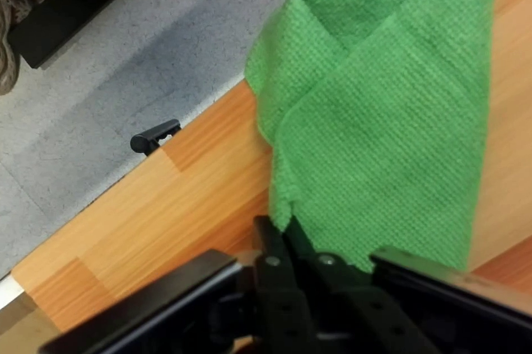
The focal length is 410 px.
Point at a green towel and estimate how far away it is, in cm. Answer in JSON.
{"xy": [369, 65], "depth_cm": 16.6}
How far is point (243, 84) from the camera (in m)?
0.189
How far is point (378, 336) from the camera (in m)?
0.085
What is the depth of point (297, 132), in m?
0.175
